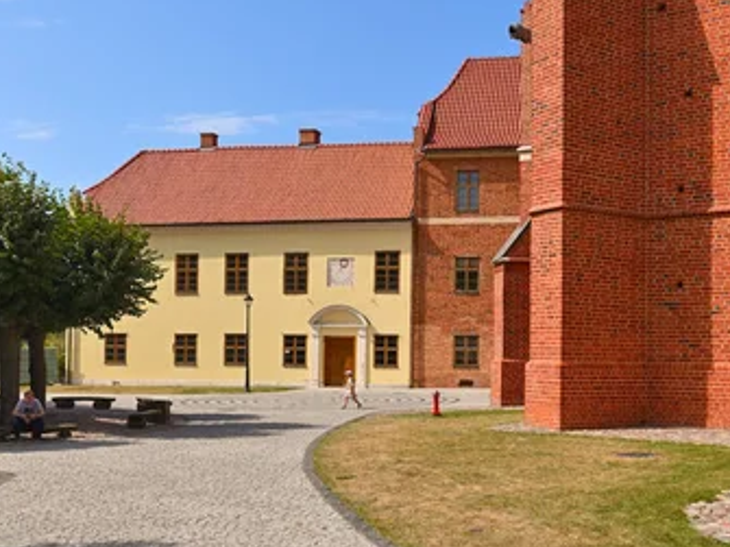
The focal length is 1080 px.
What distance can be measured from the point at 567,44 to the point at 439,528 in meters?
11.3

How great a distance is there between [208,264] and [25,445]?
27010 mm

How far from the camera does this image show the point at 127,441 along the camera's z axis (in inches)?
769

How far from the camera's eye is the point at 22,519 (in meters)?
10.7

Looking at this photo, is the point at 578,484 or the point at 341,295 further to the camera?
the point at 341,295

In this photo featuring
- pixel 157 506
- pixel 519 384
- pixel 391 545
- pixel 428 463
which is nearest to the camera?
pixel 391 545

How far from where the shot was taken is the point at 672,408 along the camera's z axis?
18.8m

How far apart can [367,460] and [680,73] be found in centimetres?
919

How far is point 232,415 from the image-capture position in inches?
1050

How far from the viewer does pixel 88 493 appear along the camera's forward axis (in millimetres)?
12473

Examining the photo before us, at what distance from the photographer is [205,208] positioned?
46204 mm

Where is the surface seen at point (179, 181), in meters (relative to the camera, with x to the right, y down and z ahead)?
(-8.13, -4.04, 48.08)

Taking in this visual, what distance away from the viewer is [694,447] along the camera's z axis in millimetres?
15239

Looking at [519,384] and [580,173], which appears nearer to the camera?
[580,173]

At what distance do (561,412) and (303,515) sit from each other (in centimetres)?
842

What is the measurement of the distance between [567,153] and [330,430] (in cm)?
705

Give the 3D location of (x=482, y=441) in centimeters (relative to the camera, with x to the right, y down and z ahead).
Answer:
(186, 265, 1704)

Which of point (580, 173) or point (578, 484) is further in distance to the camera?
point (580, 173)

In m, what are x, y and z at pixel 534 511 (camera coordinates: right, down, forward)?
(1.65, 2.30, 10.43)

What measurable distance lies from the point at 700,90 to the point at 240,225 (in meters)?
28.6

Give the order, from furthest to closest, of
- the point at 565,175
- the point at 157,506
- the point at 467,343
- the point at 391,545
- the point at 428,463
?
the point at 467,343 > the point at 565,175 > the point at 428,463 > the point at 157,506 > the point at 391,545

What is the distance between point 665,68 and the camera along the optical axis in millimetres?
19108

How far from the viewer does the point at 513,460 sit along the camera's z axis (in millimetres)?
14245
